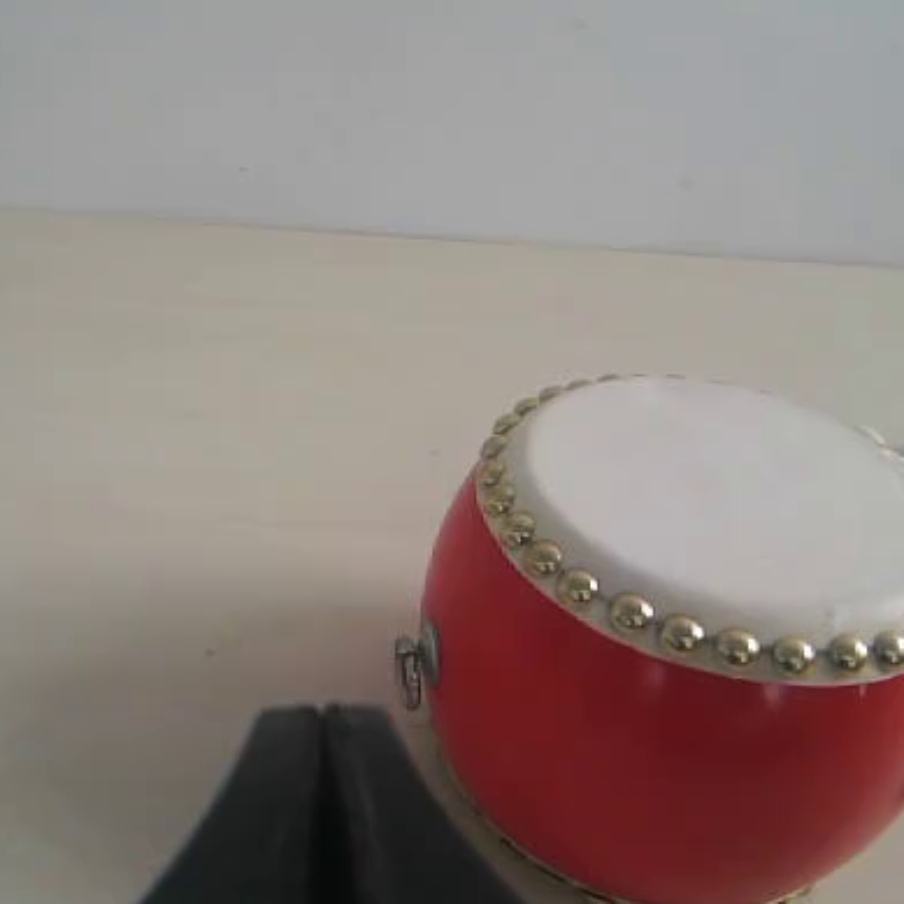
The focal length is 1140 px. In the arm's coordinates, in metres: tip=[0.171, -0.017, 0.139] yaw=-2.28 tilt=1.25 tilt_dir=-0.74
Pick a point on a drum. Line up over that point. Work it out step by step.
Drum: at (698, 642)
Spot straight below the gripper: below the image
Offset right in the image: about 0.084 m
Offset up in the image: about 0.089 m
Image right, in the arm's axes = (cos(yaw), sin(yaw)) = (cos(-2.28), sin(-2.28)) = (-0.651, -0.759)
Image up, in the arm's axes = (-sin(yaw), cos(yaw)) = (0.759, -0.651)
Move = offset right * image right + offset up * image up = 0.084 * (-0.651, -0.759) + 0.089 * (0.759, -0.651) = (0.013, -0.122) m
Target = tip + move = (0.171, -0.017) + (0.013, -0.122) = (0.184, -0.139) m
Distance to move = sqrt(0.013^2 + (-0.122)^2) = 0.123 m
Lined up before the move (within 0.02 m)? 0.123 >= 0.02, so no
